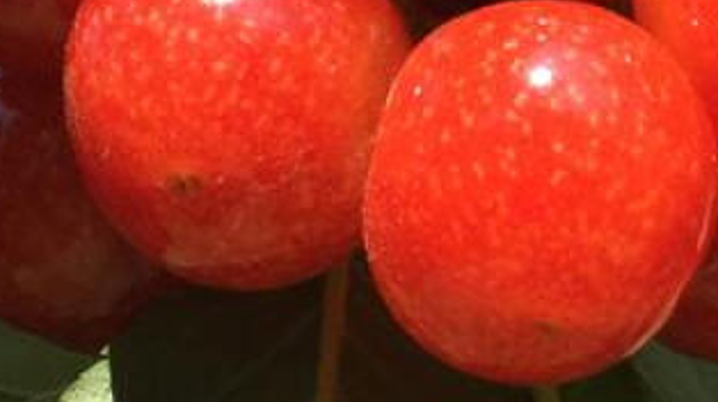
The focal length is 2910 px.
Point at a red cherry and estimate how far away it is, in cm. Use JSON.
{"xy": [538, 193], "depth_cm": 15.8}
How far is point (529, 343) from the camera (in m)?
0.16
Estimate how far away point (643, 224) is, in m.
0.16
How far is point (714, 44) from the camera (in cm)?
16.2
